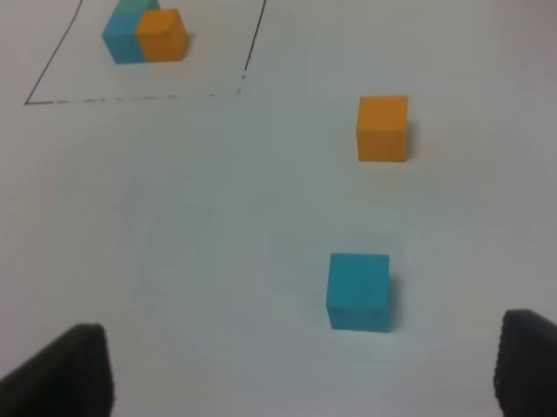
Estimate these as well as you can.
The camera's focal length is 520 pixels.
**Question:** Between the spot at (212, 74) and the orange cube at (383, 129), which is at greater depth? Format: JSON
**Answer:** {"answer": "spot at (212, 74)"}

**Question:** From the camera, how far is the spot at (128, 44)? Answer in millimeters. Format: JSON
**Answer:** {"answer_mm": 600}

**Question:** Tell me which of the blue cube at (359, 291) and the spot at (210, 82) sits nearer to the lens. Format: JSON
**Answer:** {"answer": "blue cube at (359, 291)"}

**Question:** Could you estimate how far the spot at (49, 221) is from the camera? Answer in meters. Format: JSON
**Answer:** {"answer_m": 0.499}

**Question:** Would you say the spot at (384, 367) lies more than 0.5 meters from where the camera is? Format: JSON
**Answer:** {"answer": false}

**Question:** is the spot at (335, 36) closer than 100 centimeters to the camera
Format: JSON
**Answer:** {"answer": true}

